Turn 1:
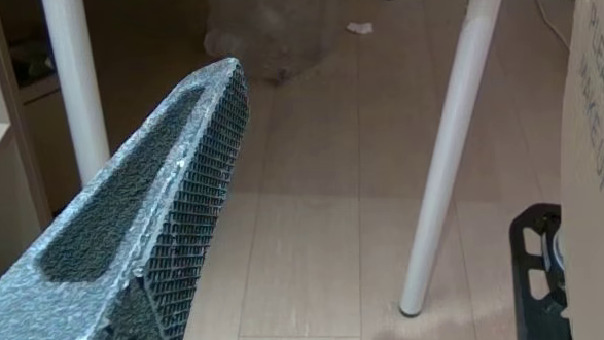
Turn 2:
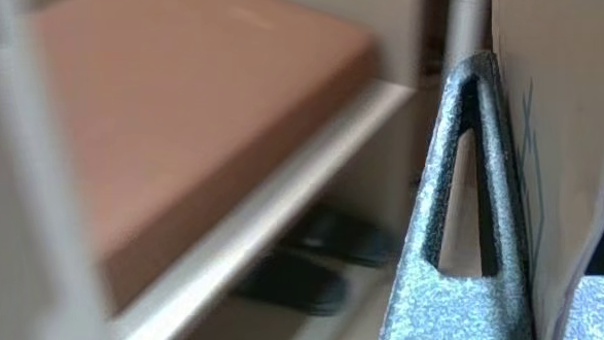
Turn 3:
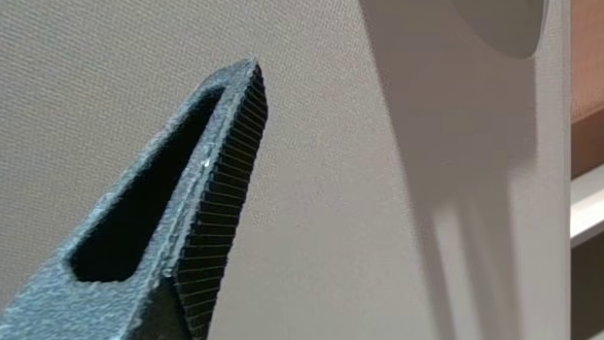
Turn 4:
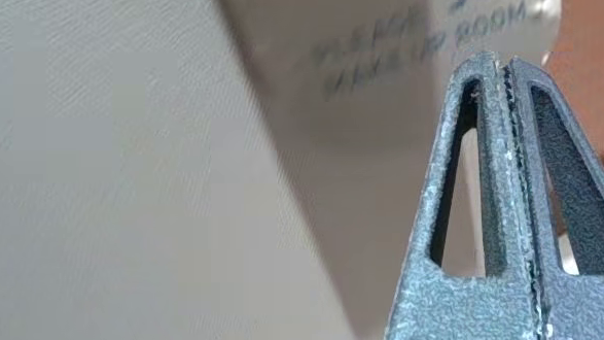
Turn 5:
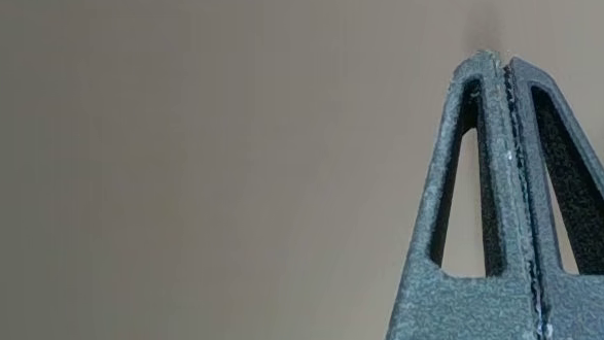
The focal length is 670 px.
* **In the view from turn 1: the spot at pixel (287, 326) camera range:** 1.1 metres.
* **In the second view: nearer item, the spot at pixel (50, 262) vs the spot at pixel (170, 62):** The spot at pixel (50, 262).
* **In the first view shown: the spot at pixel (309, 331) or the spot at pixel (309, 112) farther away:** The spot at pixel (309, 112).
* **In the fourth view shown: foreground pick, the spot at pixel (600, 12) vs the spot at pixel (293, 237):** The spot at pixel (293, 237).
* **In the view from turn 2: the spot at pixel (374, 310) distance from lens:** 1.2 metres.
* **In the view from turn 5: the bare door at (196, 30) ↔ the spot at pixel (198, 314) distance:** 0.3 metres.
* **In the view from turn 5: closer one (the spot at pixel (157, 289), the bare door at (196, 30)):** The bare door at (196, 30).
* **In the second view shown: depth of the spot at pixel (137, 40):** 1.0 metres.
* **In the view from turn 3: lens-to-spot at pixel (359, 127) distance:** 0.3 metres.
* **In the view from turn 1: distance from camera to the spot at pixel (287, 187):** 1.4 metres.
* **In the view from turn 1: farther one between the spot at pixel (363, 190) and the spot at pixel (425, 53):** The spot at pixel (425, 53).
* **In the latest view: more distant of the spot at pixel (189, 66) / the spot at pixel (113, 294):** The spot at pixel (113, 294).
